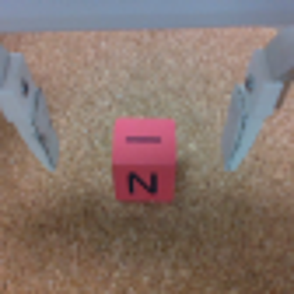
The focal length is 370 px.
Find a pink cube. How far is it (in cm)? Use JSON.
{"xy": [148, 159], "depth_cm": 18.1}
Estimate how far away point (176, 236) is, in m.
0.20
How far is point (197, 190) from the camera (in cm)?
21.6
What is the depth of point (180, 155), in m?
0.23
